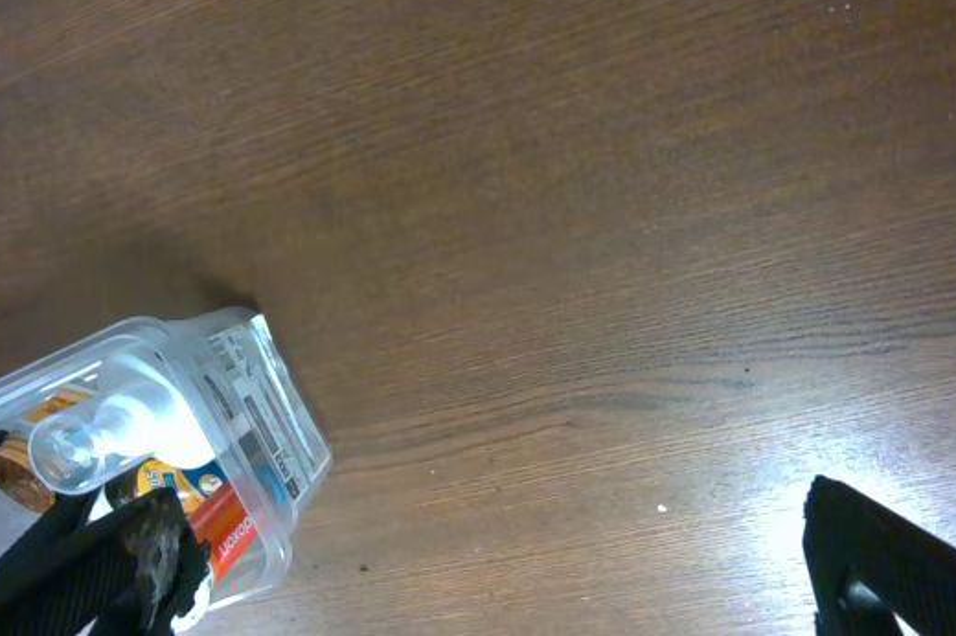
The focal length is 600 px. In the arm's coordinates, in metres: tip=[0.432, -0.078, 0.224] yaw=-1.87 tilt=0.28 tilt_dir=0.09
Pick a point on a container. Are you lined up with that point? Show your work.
Container: at (210, 353)
Where the gripper would land: (521, 298)
Gap right in the image: about -0.138 m
Gap up in the image: about -0.017 m
Image right, in the arm's axes = (cos(yaw), sin(yaw)) = (cos(-1.87), sin(-1.87)) = (-0.295, -0.956)
Image up, in the arm's axes = (-sin(yaw), cos(yaw)) = (0.956, -0.295)
Move = gap right * image right + gap up * image up = -0.138 * (-0.295, -0.956) + (-0.017) * (0.956, -0.295) = (0.024, 0.137) m
Target = tip + move = (0.432, -0.078) + (0.024, 0.137) = (0.456, 0.059) m
Distance to move = sqrt(0.024^2 + 0.137^2) = 0.139 m
Lined up (within 0.02 m)? 0.139 >= 0.02, so no
